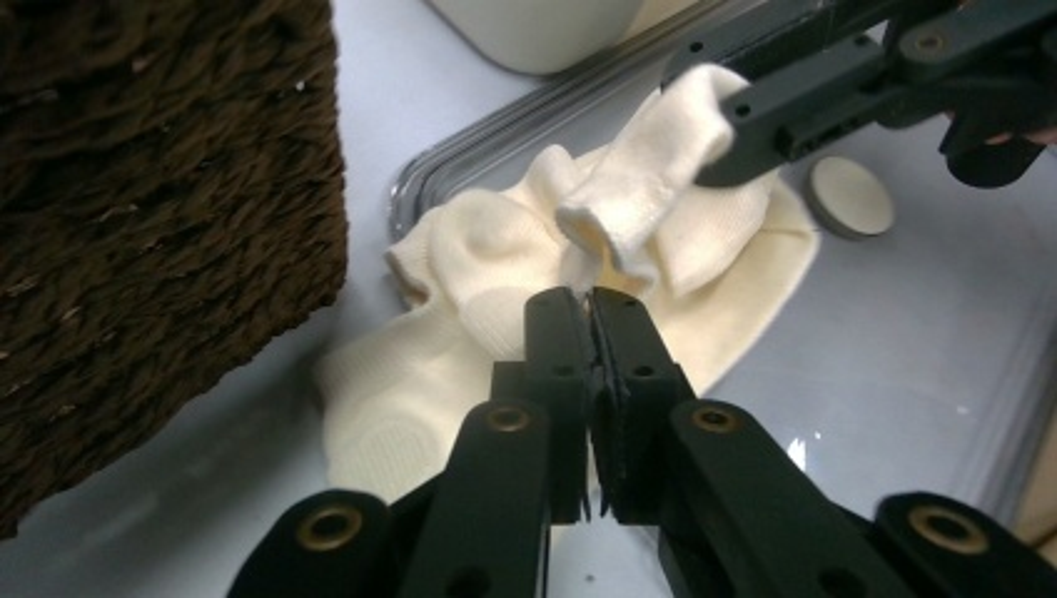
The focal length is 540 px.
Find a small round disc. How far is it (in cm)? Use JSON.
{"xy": [848, 200], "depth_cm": 20.3}
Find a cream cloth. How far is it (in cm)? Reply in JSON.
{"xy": [607, 220], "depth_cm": 9.8}
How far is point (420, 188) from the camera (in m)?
0.160
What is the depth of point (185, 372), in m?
0.109
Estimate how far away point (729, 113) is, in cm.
9.8
